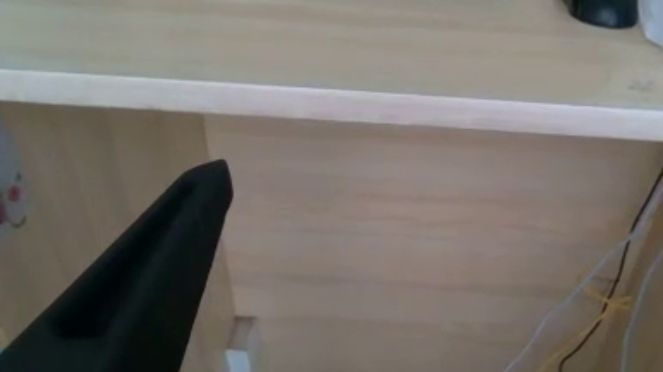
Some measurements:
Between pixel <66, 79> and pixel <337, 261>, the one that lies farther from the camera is pixel <337, 261>.
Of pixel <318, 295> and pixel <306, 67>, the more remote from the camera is pixel <318, 295>.
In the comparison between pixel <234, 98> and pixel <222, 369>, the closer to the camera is pixel <234, 98>.
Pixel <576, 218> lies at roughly 84.4 centimetres from the camera.
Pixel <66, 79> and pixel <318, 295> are 75.0 centimetres apart.
